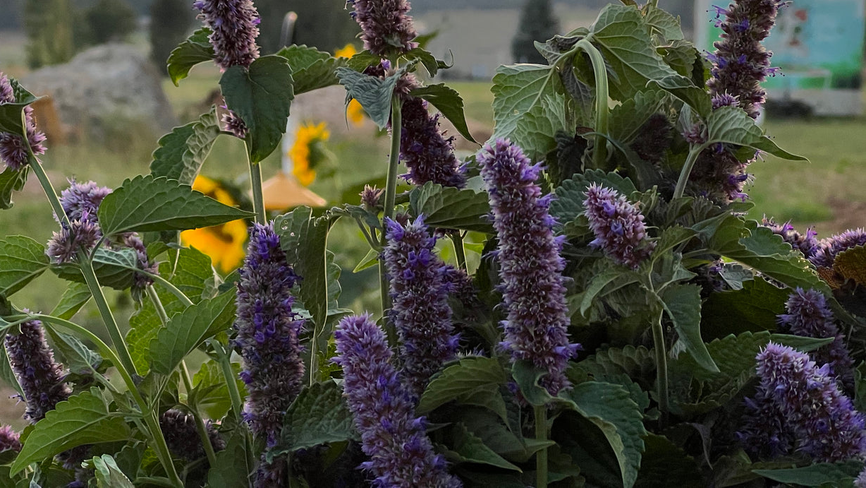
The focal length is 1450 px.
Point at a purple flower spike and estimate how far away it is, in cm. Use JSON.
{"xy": [527, 263], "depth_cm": 55.2}
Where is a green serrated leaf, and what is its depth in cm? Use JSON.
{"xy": [162, 207], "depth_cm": 60.2}
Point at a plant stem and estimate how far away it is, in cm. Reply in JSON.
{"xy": [390, 212], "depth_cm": 60.8}
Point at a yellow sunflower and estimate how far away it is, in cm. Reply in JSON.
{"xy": [218, 235], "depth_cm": 157.5}
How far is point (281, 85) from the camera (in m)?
0.599
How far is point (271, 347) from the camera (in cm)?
58.0
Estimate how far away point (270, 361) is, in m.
0.581
